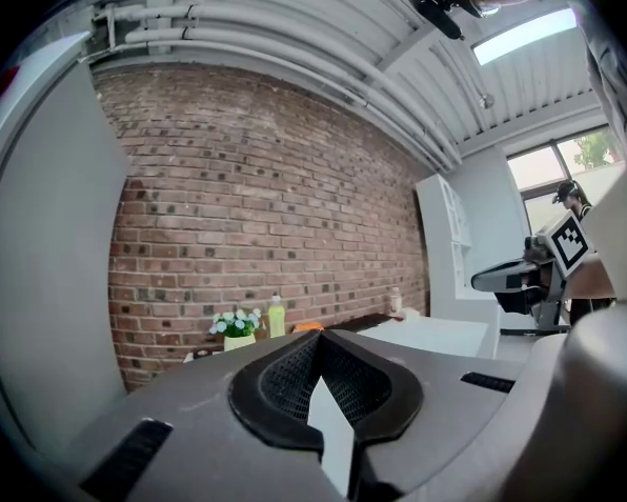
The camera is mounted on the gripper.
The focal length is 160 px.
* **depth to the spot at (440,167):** 7 ft.
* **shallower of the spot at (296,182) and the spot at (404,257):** The spot at (296,182).
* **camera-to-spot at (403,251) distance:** 4 ft.
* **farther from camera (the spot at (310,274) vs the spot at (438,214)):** The spot at (438,214).
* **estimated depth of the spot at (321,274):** 3 ft.
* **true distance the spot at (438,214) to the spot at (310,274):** 5 ft.
